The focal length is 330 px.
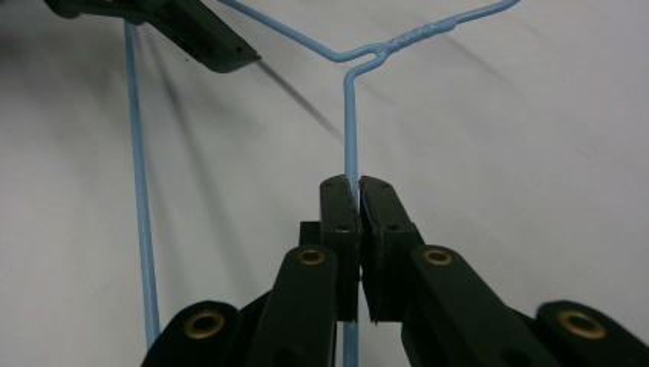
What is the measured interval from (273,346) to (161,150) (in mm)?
158

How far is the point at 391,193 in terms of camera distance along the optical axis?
9.2cm

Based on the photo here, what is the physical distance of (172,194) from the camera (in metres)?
0.167

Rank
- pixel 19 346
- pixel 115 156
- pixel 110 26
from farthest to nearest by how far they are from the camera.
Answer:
pixel 110 26 → pixel 115 156 → pixel 19 346

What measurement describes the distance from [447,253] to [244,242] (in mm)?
106

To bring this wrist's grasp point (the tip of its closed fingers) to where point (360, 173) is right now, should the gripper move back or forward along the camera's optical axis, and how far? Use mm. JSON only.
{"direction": "forward", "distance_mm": 56}

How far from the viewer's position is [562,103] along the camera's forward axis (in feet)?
0.595

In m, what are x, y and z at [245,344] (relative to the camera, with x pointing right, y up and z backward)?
(-0.013, -0.027, -0.056)

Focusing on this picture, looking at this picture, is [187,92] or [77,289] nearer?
[77,289]

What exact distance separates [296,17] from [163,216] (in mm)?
149

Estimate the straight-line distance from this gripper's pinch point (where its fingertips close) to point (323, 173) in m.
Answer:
0.058

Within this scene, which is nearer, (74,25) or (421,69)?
(421,69)

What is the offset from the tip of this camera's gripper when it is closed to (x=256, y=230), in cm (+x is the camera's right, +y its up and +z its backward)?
(-4.1, -1.6, -4.5)

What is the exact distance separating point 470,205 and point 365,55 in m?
0.108

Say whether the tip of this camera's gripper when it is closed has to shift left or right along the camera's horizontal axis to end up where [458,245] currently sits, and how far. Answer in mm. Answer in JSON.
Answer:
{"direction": "right", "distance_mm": 52}

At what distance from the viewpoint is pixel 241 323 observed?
57 millimetres

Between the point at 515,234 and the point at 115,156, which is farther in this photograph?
the point at 115,156

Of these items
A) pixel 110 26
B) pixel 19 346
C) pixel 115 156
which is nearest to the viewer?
pixel 19 346

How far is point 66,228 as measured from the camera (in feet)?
0.528

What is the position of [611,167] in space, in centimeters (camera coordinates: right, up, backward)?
(14.3, 0.8, -16.4)

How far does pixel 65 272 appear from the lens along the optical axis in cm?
15.2

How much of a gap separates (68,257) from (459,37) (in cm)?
24.4

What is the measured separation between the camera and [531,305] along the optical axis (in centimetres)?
13.9

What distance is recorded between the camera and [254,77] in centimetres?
19.8

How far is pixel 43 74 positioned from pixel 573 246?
30.7cm

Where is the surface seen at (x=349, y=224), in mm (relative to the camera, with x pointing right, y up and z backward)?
(6, -10, -78)

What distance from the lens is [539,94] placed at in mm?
185
